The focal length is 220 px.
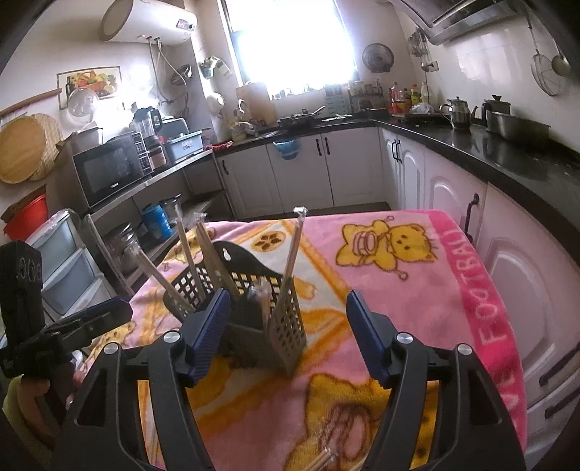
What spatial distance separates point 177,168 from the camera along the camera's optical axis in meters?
1.21

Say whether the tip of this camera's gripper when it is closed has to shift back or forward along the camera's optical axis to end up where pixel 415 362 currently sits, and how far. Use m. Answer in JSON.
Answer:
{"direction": "back", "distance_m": 0.070}

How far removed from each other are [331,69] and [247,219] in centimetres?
163.6

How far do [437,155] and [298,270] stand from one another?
552 millimetres

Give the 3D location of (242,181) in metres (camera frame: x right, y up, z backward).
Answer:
(-0.365, 0.458, -1.729)

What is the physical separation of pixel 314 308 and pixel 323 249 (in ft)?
0.53

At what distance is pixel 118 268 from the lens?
807 millimetres

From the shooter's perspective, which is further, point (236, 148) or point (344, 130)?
point (236, 148)

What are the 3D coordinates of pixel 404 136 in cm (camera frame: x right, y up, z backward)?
(50.4, 44.2, -79.5)

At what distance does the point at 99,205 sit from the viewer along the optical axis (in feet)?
2.38

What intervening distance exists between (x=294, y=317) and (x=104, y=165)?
1.08 m

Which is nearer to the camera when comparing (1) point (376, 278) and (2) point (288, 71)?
(1) point (376, 278)

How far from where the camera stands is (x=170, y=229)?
45.52 inches

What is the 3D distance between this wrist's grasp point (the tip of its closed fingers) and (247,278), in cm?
15.7

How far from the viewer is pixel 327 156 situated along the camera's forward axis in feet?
4.91

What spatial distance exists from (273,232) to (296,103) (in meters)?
1.74

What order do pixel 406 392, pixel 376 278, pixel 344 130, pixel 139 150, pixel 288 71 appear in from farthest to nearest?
pixel 288 71, pixel 344 130, pixel 139 150, pixel 376 278, pixel 406 392

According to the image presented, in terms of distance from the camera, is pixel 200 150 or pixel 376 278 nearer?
pixel 376 278

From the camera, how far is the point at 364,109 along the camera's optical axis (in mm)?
1577

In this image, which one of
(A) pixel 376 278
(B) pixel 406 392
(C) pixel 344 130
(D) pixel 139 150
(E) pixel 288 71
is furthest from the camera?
(E) pixel 288 71

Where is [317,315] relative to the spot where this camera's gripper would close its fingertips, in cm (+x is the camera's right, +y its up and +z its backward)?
(4.5, -8.3, -20.1)

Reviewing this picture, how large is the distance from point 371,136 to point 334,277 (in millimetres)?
1326

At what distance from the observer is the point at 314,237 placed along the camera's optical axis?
52.2cm

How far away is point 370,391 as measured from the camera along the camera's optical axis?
0.654ft

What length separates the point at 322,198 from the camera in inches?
66.81

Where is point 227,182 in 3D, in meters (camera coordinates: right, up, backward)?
(-0.504, 0.461, -1.756)

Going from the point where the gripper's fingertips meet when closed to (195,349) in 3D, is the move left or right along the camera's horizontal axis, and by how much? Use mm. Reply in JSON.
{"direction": "left", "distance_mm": 37}
